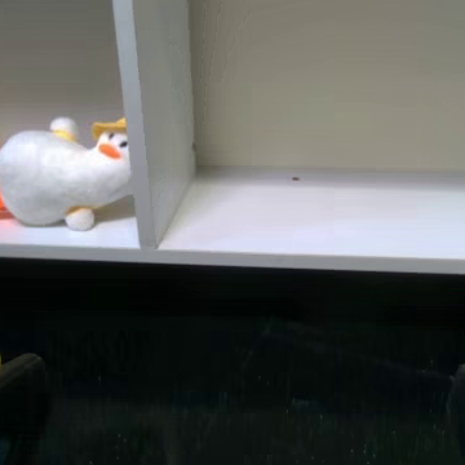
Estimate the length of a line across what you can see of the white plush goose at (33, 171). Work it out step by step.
Real size ≈ 7.8 cm
Opposite edges: (32, 224), (35, 131)
Size in pixels = sqrt((35 - 32)^2 + (224 - 131)^2) = 93 px
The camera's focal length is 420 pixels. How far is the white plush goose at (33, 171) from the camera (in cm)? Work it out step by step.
Distance from the camera = focal length * real size / size in pixels = 420 * 7.8 / 93 = 35.2 cm
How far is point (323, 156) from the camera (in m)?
0.489
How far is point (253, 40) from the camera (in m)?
0.440
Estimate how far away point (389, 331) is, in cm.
37.2
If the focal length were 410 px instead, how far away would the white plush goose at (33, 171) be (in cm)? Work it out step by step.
Distance from the camera = focal length * real size / size in pixels = 410 * 7.8 / 93 = 34.4 cm
